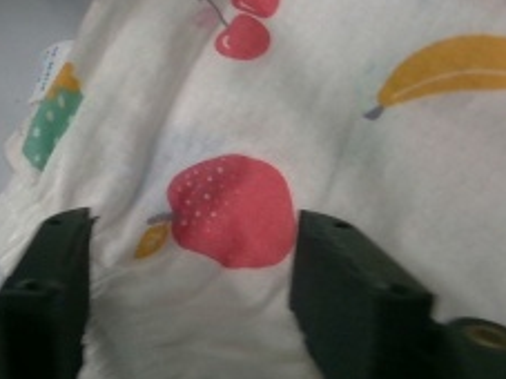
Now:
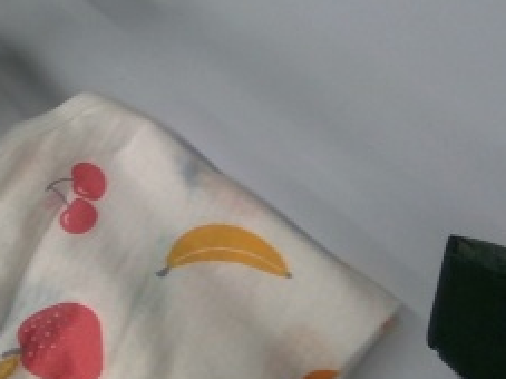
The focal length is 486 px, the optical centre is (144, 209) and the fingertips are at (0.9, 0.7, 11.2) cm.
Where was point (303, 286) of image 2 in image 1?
out of view
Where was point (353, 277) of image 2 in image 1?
out of view
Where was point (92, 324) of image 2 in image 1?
[272, 183]
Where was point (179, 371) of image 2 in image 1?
[412, 248]
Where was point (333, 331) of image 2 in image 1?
out of view
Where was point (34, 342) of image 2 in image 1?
[189, 206]
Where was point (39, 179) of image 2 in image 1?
out of view
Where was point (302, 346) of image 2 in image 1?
out of view
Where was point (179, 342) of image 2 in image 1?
[408, 208]
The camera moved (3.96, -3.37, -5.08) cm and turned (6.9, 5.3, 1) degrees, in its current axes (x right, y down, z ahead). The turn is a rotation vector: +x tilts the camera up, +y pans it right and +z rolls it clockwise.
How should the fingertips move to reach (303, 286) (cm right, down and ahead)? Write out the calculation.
In image 1: out of view, so can't triangulate
Depth by eye ≈ 15.8 cm
Right of the camera = (x - centre x) · depth / focal length = (303 - 144) · 15.8 / 486 = 5.2 cm
Down from the camera = (y - centre y) · depth / focal length = (286 - 209) · 15.8 / 486 = 2.5 cm
Offset = (right, down, depth) - fingertips = (5.2, 2.5, 15.8) - (0.9, 0.7, 11.2) = (4.3, 1.8, 4.6) cm
Would closing now pinch that exact spot? no
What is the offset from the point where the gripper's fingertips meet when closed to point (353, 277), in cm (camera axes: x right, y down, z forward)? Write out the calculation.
In image 1: out of view, so can't triangulate
Depth by eye ≈ 15.8 cm
Right of the camera = (x - centre x) · depth / focal length = (353 - 144) · 15.8 / 486 = 6.8 cm
Down from the camera = (y - centre y) · depth / focal length = (277 - 209) · 15.8 / 486 = 2.2 cm
Offset = (right, down, depth) - fingertips = (6.8, 2.2, 15.8) - (0.9, 0.7, 11.2) = (5.9, 1.5, 4.6) cm
Would closing now pinch that exact spot? no
